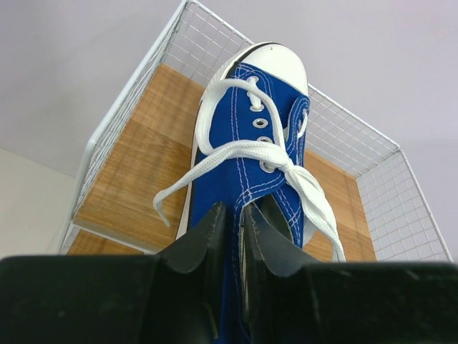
1. Please indicate whether the robot's gripper is to the left or right of the top board at (129, 173) in the image.
Right
2. The top board at (129, 173) is the destination. Which way should the shelved blue shoe at (247, 143) be pushed: left or right?
Left
